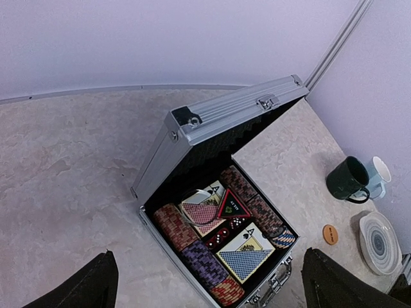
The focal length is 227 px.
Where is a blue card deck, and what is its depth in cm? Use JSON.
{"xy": [247, 259], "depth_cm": 32.9}
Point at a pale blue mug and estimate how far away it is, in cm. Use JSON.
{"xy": [379, 177], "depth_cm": 45.6}
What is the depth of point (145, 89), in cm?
52.4
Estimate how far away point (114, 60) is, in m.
0.448
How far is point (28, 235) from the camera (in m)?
0.256
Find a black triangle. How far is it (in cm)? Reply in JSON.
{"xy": [232, 205], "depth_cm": 37.5}
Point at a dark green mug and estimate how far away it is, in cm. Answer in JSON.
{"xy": [347, 179], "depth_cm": 46.4}
